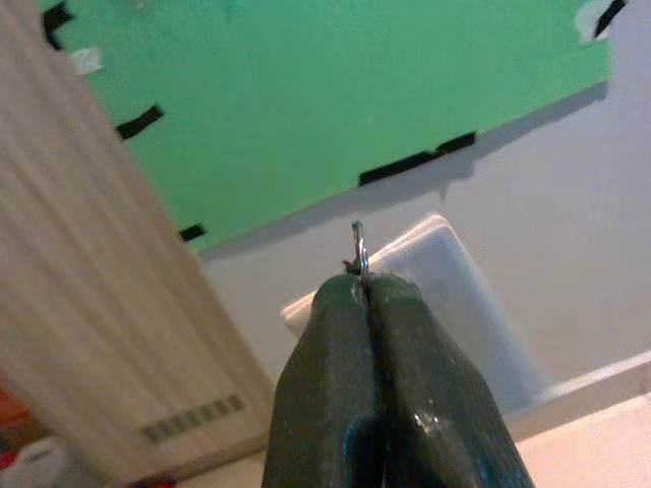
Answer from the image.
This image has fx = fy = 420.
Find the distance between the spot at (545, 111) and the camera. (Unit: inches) about 22.5 inches
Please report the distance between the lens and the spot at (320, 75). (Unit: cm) about 52.3 centimeters
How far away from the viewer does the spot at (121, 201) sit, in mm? about 716 millimeters
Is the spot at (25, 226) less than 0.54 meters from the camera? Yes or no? no
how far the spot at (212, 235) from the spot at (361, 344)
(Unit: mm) about 589 millimeters
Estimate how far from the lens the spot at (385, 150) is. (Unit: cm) about 57.6 centimeters
